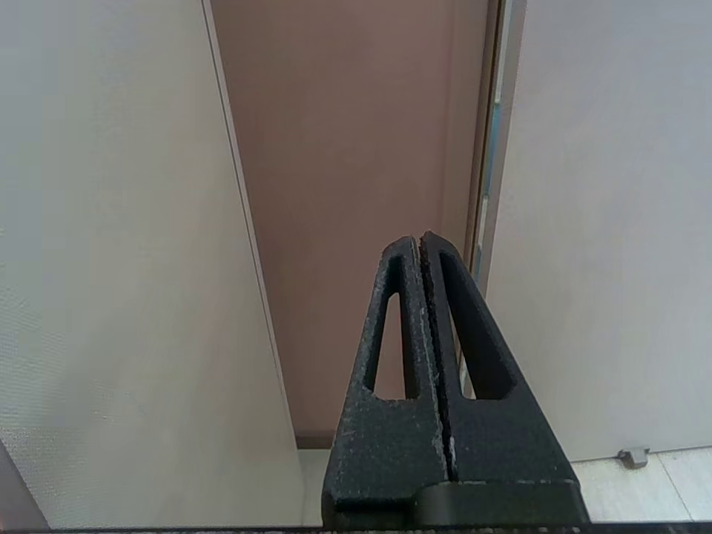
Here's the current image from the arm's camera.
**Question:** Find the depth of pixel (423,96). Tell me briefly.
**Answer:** In camera coordinates, pixel (423,96) has a depth of 58.3 centimeters.

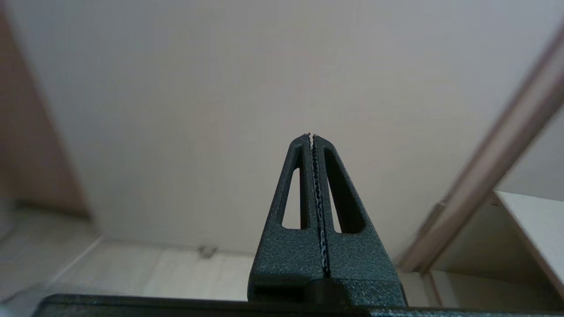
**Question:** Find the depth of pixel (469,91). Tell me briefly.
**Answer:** In camera coordinates, pixel (469,91) has a depth of 51.3 centimeters.

